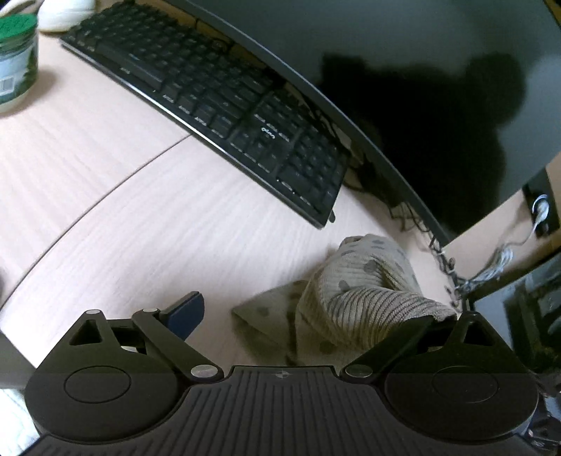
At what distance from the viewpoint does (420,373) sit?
56 millimetres

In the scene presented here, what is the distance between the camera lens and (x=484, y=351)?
2.15 inches

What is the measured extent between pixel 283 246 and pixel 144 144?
6.78 inches

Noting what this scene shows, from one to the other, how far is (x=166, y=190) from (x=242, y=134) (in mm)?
111

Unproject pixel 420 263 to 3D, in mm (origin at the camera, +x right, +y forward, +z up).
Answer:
(297, 513, -60)

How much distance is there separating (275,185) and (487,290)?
2.263 ft

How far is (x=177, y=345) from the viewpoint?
7.2 centimetres

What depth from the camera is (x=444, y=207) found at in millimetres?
336

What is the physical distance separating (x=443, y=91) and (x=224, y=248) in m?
0.315

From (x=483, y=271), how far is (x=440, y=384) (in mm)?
796

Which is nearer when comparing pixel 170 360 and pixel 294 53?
pixel 170 360

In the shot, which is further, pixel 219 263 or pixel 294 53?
pixel 294 53

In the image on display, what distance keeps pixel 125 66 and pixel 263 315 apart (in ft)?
1.006

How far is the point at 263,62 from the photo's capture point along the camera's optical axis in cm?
28.2

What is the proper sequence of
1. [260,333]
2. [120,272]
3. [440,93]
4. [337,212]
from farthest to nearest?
[337,212]
[440,93]
[260,333]
[120,272]

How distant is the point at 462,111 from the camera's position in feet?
0.830

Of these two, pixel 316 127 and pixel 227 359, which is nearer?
pixel 227 359

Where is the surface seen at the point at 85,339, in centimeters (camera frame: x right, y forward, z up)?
(-7.0, 7.0, -3.7)

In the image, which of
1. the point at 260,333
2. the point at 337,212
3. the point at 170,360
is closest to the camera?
the point at 170,360

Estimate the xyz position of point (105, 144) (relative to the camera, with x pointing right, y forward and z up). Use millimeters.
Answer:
(-156, 187, 81)

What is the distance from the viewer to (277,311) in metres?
0.223

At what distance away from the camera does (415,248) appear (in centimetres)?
53.1

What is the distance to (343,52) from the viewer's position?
255 mm
